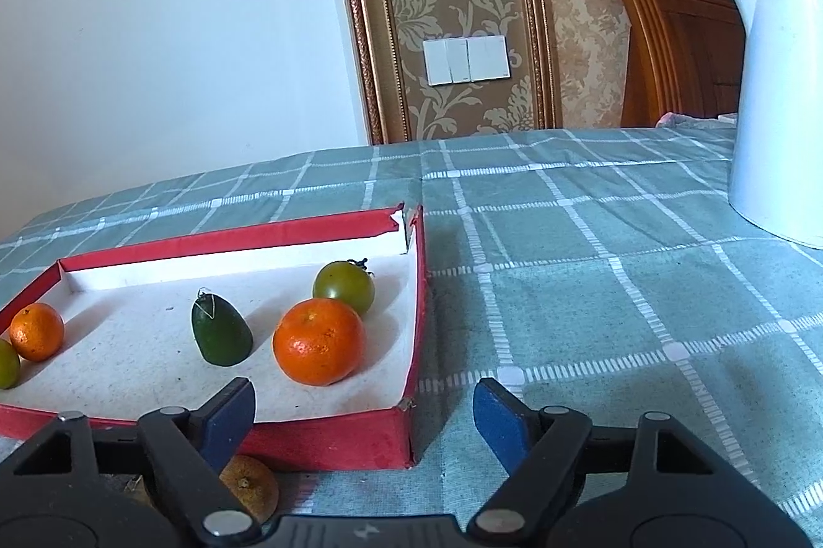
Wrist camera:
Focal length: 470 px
Depth to the dark green fruit seen at (222, 337), please. (Unit: cm) Tell me briefly.
Approximately 24.0 cm.
the depth at the small orange seen at (36, 331) in cm? Tell me briefly.
Depth: 25.9 cm.
check: width of the dark green fruit seen at (222, 337) < 6 cm?
Yes.
Can you measure the small orange seen at (36, 331) to the green tomato seen at (343, 280) in cm? Tell me briefly.
Around 21.6 cm, point to point.
How far into the scene is the green tomato seen at (343, 280), counting from the camera in cm? Answer in a sentence.
It's roughly 25.0 cm from the lens.
Length of the dark green fruit seen at (222, 337) (longest side) in cm? Answer in a sentence.
It's 4.4 cm long.
